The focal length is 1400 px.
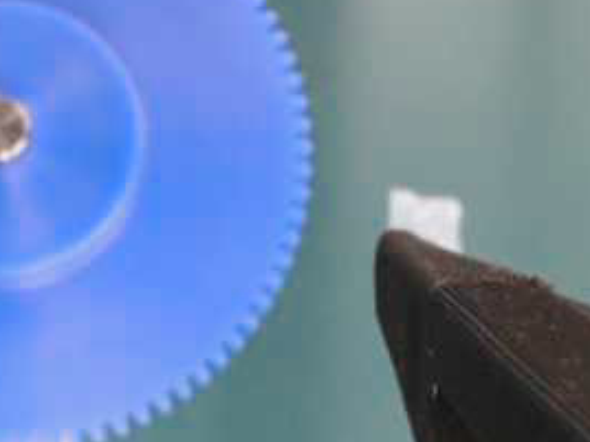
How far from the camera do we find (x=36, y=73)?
10.70 inches

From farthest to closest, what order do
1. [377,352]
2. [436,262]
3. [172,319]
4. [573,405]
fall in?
1. [377,352]
2. [172,319]
3. [436,262]
4. [573,405]

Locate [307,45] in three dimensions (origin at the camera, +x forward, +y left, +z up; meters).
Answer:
(0.358, -0.003, 0.045)

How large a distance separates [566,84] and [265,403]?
11.3cm

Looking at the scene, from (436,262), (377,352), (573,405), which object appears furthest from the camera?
(377,352)

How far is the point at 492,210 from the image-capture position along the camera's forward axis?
35.1 cm

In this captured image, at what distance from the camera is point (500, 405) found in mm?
125

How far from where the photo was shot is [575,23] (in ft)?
1.203

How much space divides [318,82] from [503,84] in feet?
0.155

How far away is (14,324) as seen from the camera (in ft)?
0.884

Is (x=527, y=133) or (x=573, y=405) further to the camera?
(x=527, y=133)

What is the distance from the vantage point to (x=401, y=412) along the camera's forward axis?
1.102 ft

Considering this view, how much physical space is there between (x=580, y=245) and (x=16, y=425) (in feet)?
0.501

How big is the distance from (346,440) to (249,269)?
7.2cm

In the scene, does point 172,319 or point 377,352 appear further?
point 377,352

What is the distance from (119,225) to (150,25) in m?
0.043

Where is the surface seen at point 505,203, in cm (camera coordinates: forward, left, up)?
(35.1, -5.2, 0.4)

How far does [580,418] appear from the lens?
0.107m

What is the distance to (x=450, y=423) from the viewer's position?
0.474 feet

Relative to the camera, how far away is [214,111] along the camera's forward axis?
28.2 cm

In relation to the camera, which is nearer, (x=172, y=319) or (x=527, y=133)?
(x=172, y=319)

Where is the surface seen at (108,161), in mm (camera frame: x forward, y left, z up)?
(270, 36, 12)
